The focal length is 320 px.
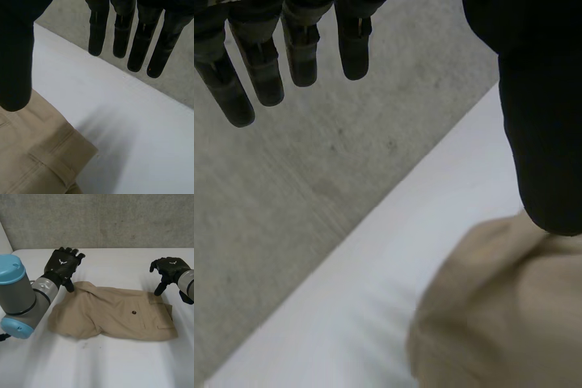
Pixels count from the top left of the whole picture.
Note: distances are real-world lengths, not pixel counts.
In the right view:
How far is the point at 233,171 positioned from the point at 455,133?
0.487 m

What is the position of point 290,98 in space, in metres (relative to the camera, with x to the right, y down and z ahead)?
(-0.190, -0.184, 0.600)

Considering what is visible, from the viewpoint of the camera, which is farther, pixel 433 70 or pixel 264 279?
pixel 433 70

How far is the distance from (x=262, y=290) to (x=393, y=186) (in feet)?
1.110

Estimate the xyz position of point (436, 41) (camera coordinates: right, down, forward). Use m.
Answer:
(0.118, -0.373, 0.785)

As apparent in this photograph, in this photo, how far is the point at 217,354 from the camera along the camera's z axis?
51.7 centimetres

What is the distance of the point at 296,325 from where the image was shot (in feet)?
1.586

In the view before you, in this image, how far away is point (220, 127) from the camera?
537 mm

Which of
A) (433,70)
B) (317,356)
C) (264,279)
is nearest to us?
(317,356)

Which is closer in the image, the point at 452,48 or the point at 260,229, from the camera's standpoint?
the point at 260,229

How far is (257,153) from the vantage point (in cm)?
56.7

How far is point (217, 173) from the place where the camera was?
0.532 metres

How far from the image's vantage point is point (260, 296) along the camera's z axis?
55.7cm

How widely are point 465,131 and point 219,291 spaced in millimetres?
593

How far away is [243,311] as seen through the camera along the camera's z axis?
0.542m

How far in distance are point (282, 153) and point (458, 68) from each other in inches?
19.83

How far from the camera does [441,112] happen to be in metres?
0.783
